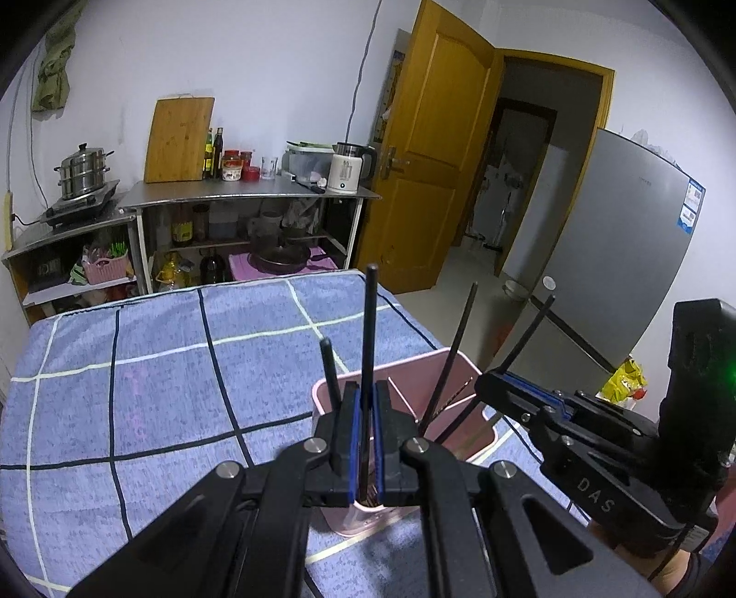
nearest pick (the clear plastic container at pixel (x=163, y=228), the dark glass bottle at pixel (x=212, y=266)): clear plastic container
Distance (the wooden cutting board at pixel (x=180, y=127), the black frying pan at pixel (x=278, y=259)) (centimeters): 86.4
